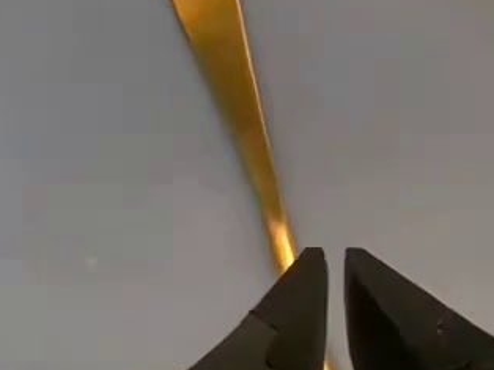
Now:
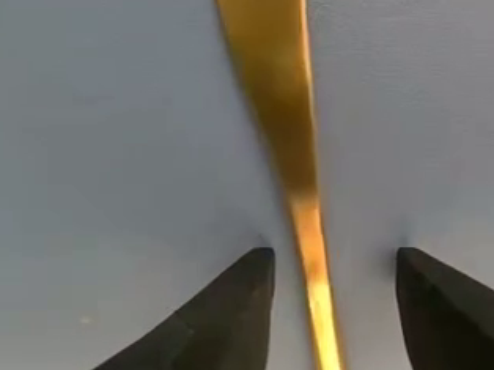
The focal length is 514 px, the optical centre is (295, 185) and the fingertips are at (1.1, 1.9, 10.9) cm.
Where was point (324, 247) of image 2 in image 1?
[277, 186]
